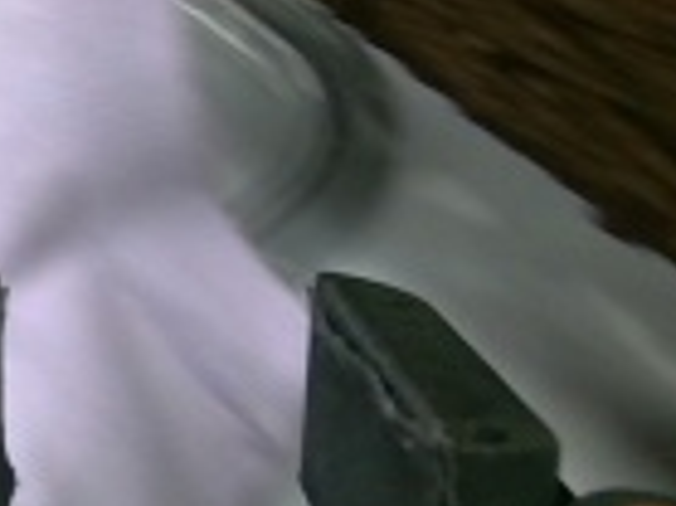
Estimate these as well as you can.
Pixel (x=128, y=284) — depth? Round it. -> Depth: 16 centimeters.
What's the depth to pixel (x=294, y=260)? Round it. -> 16 centimeters, roughly.
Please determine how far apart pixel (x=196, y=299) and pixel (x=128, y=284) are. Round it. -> That's roughly 1 centimeter.
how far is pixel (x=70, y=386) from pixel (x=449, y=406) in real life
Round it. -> Straight line: 8 centimeters.
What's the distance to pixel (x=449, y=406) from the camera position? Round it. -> 8 centimeters, roughly.
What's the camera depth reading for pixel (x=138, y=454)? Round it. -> Pixel (x=138, y=454) sits about 15 centimeters away.
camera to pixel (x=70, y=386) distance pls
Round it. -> Roughly 15 centimeters.
